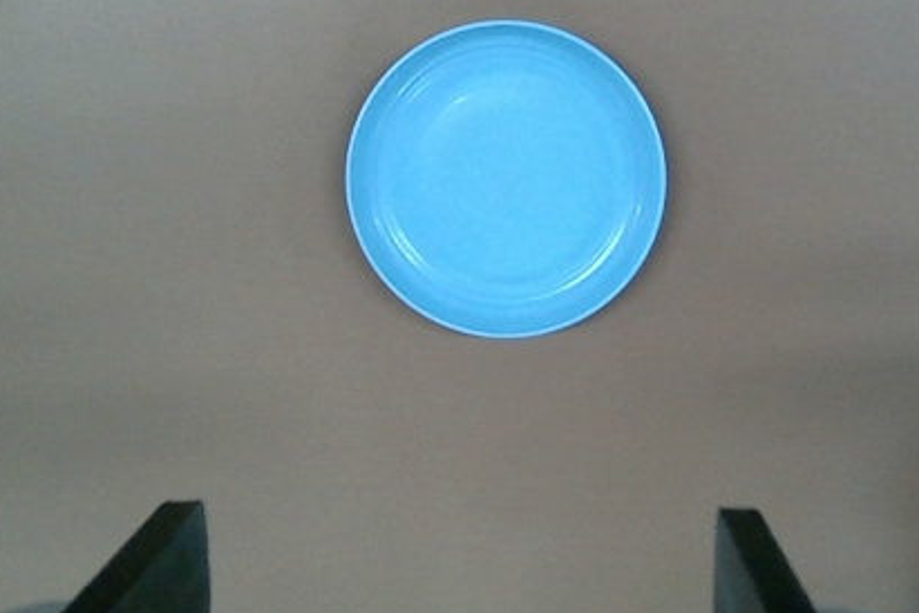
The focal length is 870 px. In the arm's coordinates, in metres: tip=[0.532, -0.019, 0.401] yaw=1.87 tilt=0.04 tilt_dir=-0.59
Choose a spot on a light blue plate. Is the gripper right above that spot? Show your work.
Light blue plate: pixel (504, 177)
Where the gripper would land: (524, 218)
Gap right in the picture ≈ -0.012 m
Gap up in the picture ≈ 0.026 m
Picture right, in the arm's axes = (cos(yaw), sin(yaw)) = (cos(1.87), sin(1.87)) = (-0.295, 0.956)
Picture up, in the arm's axes = (-sin(yaw), cos(yaw)) = (-0.956, -0.295)
Move = gap right · picture right + gap up · picture up = -0.012 · (-0.295, 0.956) + 0.026 · (-0.956, -0.295) = (-0.021, -0.019) m
Target = tip + move = (0.532, -0.019) + (-0.021, -0.019) = (0.511, -0.038) m
Length of the move = √((-0.021)² + (-0.019)²) = 0.028 m
Lined up (within 0.02 m)? 0.028 ≥ 0.02, so no
